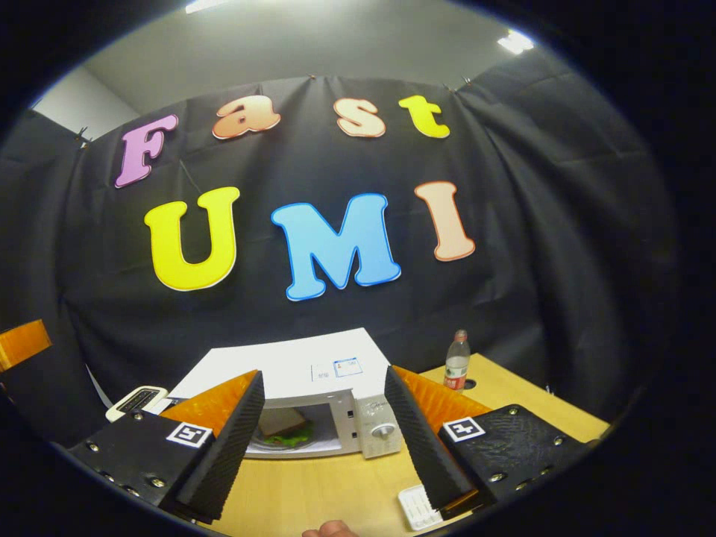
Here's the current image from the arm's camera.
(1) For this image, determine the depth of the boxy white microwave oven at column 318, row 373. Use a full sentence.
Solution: Relative to the camera, the boxy white microwave oven at column 318, row 373 sits at a depth of 37.3 centimeters.
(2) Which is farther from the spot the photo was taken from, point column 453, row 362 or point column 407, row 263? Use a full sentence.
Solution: Of the two, point column 453, row 362 and point column 407, row 263, the farther is point column 407, row 263.
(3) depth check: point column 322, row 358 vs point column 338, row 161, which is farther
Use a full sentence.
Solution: Of point column 322, row 358 and point column 338, row 161, the more remote from the camera is point column 338, row 161.
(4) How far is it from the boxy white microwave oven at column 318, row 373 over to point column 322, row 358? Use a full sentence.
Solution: The distance separating the boxy white microwave oven at column 318, row 373 and point column 322, row 358 is roughly 5.8 centimeters.
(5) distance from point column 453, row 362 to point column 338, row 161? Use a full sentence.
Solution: The vector from point column 453, row 362 to point column 338, row 161 has a length of 69.8 centimeters.
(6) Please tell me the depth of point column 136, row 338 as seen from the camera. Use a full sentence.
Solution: The photo places point column 136, row 338 at a depth of 46.6 centimeters.
